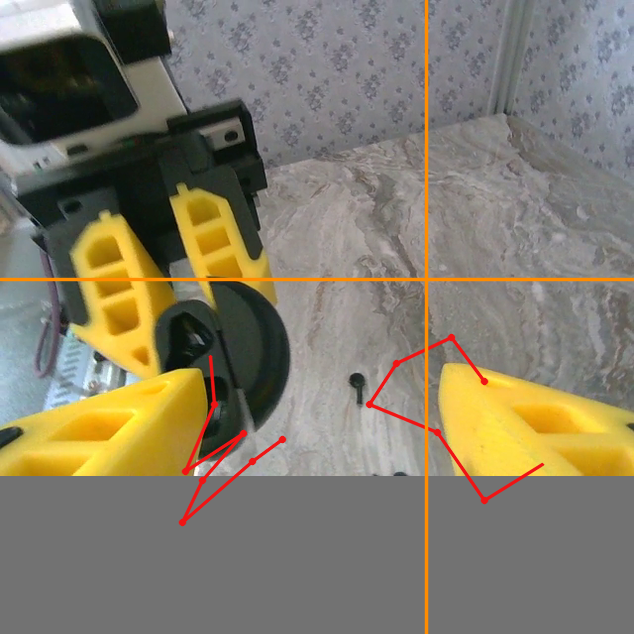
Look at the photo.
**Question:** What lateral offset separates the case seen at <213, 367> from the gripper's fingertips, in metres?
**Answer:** 0.032 metres to the left

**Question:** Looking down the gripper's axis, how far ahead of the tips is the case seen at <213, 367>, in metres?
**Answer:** 0.017 metres

